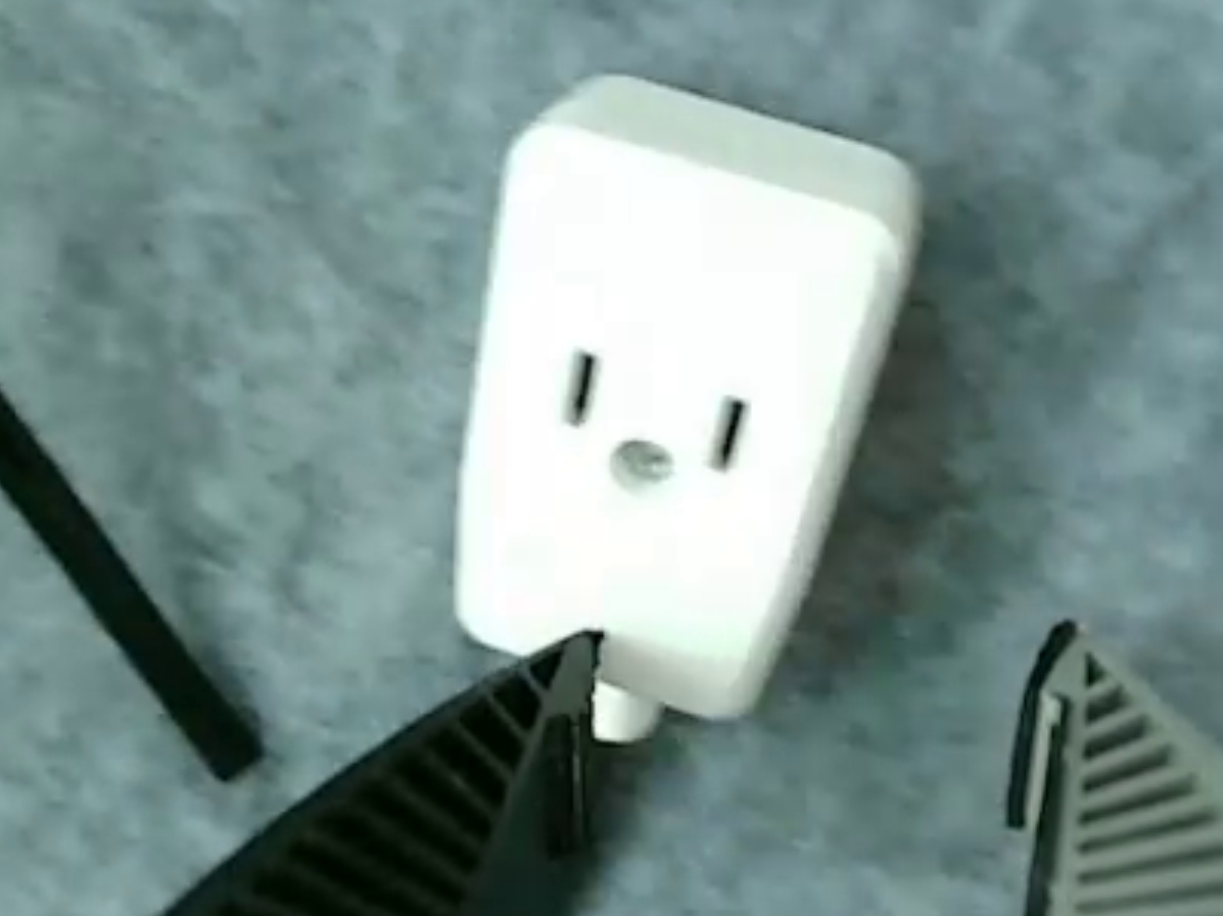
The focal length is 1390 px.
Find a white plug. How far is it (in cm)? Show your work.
Location: (703, 255)
Opposite edges: (589, 627), (738, 112)
Apparent span = sqrt((738 - 589)^2 + (627 - 112)^2) = 536 px
Physical span: about 5.0 cm
Depth = focal length * physical span / apparent span = 1390 * 5.0 / 536 = 13.0 cm
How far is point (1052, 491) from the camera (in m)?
0.137
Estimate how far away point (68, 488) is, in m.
0.138
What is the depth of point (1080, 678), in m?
0.116
